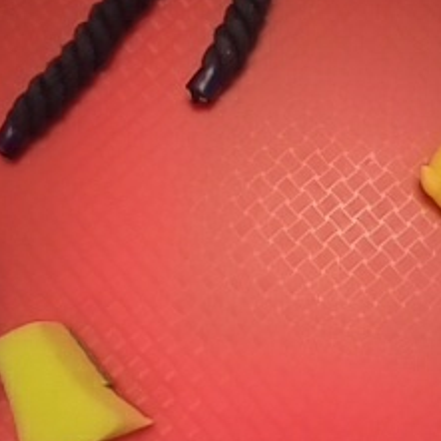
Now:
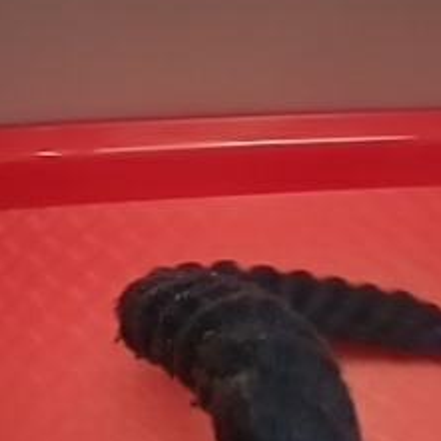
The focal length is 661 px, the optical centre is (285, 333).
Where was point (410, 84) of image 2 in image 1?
out of view
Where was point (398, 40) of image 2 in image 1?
out of view
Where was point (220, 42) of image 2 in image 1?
out of view
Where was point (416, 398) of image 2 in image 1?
[342, 21]
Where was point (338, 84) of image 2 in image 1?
out of view
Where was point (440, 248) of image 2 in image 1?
out of view
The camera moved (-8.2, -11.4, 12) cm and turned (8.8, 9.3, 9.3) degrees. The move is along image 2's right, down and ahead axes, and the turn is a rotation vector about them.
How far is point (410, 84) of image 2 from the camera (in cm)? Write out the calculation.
Match in image 1: out of view, so can't triangulate
Estimated depth: about 19.6 cm
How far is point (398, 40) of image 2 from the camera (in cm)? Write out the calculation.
Match in image 1: out of view, so can't triangulate
Estimated depth: about 18.1 cm
